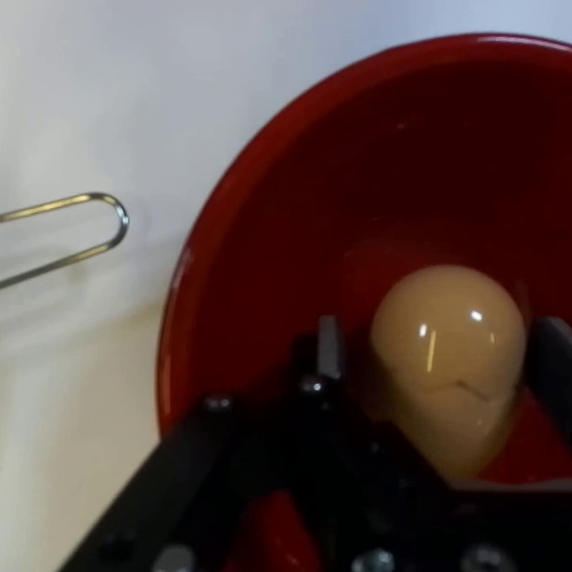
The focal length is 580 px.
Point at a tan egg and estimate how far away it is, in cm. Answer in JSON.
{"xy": [446, 328], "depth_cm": 16.0}
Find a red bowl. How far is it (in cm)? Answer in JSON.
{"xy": [488, 153], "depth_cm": 16.9}
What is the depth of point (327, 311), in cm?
18.4
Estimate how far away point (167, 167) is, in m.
0.18
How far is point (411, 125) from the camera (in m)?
0.16
